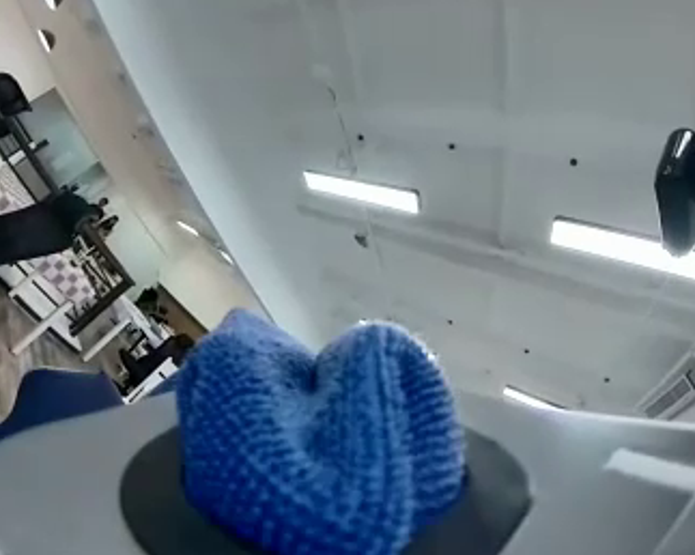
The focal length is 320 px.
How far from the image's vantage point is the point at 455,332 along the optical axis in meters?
4.64

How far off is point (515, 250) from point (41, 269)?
13.113 ft

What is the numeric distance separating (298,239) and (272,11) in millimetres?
3228

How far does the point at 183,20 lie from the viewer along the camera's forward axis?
2.38 metres

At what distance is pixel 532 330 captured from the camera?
145.95 inches

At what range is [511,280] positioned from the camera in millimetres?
3234

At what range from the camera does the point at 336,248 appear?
16.327 ft

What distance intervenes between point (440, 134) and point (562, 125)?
42.40 inches

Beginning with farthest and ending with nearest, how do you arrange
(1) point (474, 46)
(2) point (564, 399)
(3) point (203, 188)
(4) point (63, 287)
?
1. (2) point (564, 399)
2. (3) point (203, 188)
3. (1) point (474, 46)
4. (4) point (63, 287)

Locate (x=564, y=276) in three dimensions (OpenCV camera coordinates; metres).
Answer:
(2.147, 0.063, 2.977)

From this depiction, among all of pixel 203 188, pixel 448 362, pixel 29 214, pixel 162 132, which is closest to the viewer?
pixel 29 214

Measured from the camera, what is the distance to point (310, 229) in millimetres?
5007

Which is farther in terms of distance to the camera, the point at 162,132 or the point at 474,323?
the point at 474,323

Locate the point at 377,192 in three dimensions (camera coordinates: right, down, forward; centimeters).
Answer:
(25.3, -68.5, 256.8)

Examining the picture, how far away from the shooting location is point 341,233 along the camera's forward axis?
15.288 ft

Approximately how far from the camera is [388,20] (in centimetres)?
221.0

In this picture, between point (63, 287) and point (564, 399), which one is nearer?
point (63, 287)

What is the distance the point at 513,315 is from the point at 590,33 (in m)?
3.00

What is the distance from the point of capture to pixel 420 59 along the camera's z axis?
2.35m

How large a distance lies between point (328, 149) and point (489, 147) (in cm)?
192.9

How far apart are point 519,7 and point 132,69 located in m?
3.37

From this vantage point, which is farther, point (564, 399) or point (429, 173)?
point (564, 399)

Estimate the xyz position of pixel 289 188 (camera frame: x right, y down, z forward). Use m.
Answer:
(-0.829, -1.269, 4.439)
